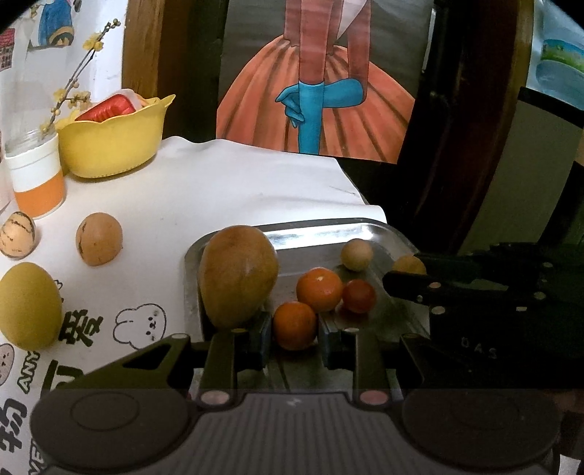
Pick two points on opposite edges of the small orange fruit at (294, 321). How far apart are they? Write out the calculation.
Real span: about 2.8 cm
Edge pixels: (294, 301), (294, 350)
Span in the image = 350 - 301 = 49 px
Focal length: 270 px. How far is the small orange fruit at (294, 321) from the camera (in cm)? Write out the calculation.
Depth = focal length * real span / span in the image = 270 * 2.8 / 49 = 15.4 cm
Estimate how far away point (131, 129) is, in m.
0.281
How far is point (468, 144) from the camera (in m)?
0.654
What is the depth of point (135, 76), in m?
0.368
